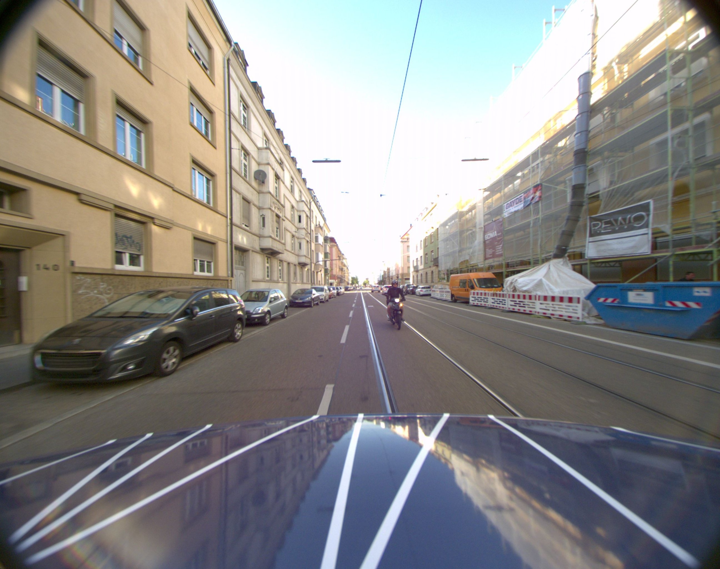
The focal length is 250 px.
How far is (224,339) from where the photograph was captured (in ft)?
22.6

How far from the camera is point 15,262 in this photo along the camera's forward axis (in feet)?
19.1

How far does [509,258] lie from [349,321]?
1328 centimetres

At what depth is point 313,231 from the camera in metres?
41.0

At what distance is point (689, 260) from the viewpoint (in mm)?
9737

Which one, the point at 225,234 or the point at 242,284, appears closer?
the point at 225,234

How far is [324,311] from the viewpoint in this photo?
16461 mm

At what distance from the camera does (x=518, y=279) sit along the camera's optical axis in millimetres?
13227

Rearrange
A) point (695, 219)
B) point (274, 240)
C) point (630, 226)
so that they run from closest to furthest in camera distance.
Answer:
1. point (695, 219)
2. point (630, 226)
3. point (274, 240)

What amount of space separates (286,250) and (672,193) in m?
25.0

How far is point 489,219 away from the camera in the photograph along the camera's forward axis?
2103 centimetres

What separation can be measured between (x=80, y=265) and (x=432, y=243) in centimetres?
4277

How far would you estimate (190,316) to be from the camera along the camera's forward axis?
5.25 m

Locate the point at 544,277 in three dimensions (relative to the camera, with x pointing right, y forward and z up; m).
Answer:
(8.62, 11.93, 0.46)

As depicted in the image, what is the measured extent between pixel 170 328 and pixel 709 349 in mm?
12122

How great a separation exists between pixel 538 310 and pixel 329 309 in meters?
12.4

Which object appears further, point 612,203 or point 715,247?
point 612,203

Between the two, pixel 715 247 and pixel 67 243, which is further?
pixel 715 247

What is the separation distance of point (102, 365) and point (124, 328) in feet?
3.04

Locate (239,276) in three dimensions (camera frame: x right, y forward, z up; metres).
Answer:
(-7.80, 16.22, 0.71)

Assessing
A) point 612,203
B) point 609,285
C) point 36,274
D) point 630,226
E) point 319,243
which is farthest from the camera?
point 319,243

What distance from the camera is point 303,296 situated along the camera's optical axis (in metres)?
18.8

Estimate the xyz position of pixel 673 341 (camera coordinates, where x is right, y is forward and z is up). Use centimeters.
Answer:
(861, 698, -150)
